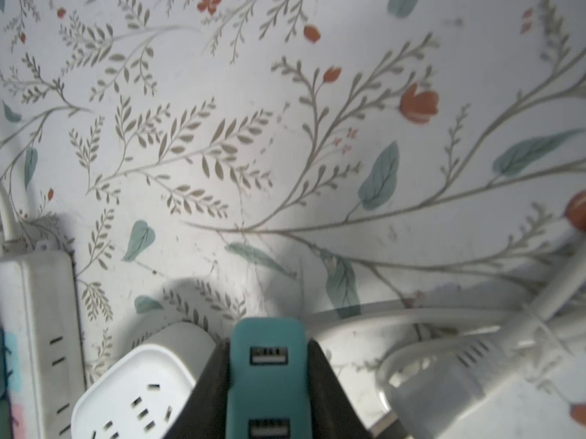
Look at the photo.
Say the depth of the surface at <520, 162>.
It's about 4.3 inches away.

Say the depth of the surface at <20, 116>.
It's about 6.8 inches away.

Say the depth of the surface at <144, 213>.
It's about 6.0 inches away.

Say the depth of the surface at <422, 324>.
It's about 4.7 inches away.

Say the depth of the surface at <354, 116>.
It's about 4.8 inches away.

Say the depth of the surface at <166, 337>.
It's about 5.0 inches away.

